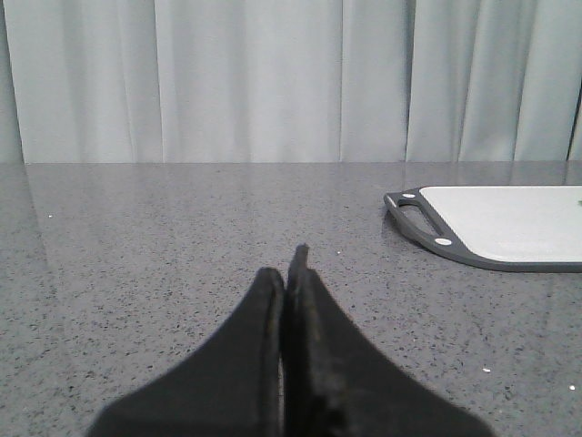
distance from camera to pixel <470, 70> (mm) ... 733
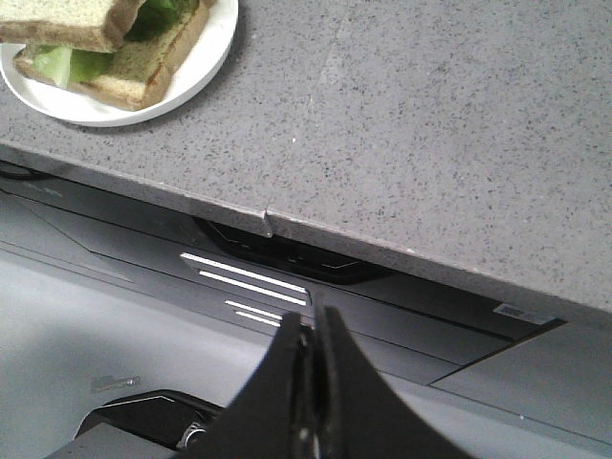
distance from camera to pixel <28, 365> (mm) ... 1133
